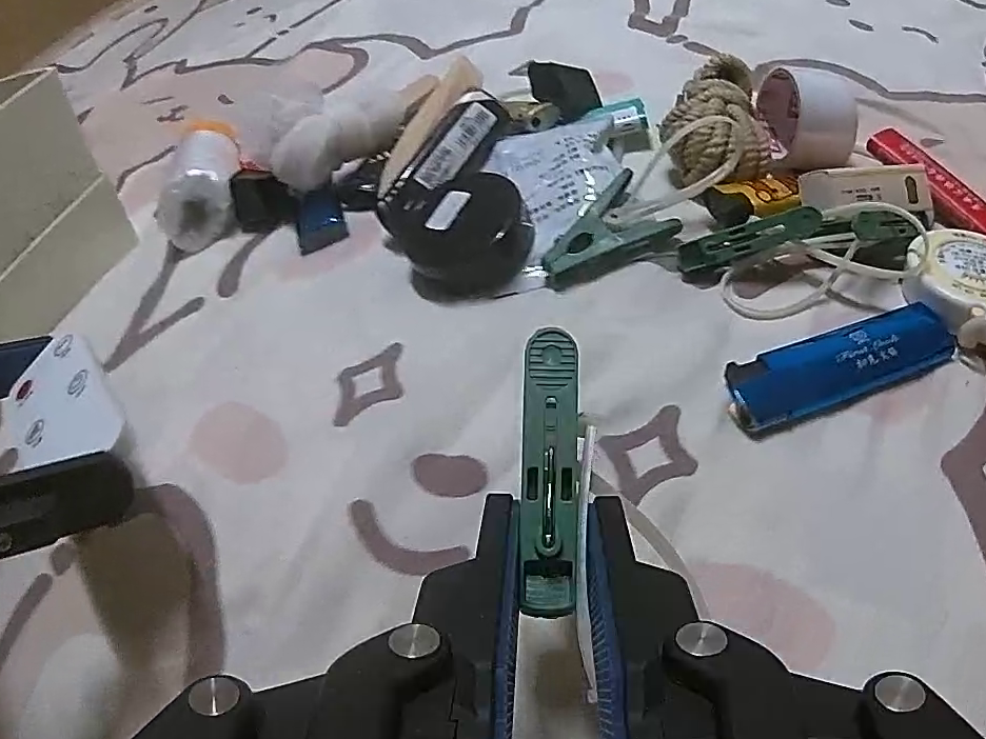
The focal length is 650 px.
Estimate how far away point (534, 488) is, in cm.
11.7
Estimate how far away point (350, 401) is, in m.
0.205
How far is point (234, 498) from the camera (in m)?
0.184
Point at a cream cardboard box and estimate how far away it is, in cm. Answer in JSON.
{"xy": [22, 206], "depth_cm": 24.5}
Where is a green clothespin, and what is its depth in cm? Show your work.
Position in the image: (549, 506)
Opposite edges: (543, 616), (558, 328)
Span in the image = √((558 − 543)² + (616 − 328)²) = 288 px
True span ≈ 5.6 cm
Distance from the camera = focal length × true span ÷ span in the image = 650 × 5.6 ÷ 288 = 12.6 cm
